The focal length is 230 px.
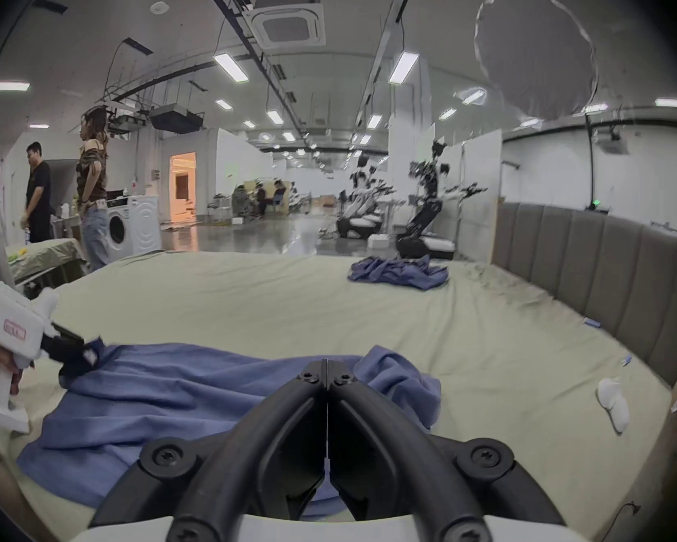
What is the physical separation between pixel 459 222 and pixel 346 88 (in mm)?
6267

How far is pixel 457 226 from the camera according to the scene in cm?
332.0

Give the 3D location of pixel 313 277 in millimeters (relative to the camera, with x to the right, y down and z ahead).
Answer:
(-85, 23, 769)

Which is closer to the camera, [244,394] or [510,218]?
[244,394]

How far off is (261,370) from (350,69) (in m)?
8.001

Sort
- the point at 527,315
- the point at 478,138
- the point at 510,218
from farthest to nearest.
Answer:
1. the point at 478,138
2. the point at 510,218
3. the point at 527,315

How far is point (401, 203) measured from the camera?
12.845 ft

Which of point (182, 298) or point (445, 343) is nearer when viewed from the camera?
point (445, 343)

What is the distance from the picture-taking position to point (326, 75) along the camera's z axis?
18.309 ft

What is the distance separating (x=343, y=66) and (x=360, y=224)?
5404 millimetres

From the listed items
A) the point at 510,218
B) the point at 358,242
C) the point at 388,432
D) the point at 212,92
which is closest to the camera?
the point at 388,432

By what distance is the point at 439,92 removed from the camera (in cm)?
569.2

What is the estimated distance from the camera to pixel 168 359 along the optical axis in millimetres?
305

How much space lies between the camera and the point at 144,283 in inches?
23.74

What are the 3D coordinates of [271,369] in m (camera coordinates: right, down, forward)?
(-0.099, 0.148, 0.315)

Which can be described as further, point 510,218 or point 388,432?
point 510,218

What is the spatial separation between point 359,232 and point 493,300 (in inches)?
142.30

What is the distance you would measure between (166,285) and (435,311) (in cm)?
80.5

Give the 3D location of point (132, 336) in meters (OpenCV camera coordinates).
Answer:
(-0.424, 0.140, 0.336)

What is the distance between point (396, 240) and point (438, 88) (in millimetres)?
6716

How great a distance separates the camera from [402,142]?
558.3 centimetres

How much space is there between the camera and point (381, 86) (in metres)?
5.571

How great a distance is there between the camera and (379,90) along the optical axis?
5682 millimetres
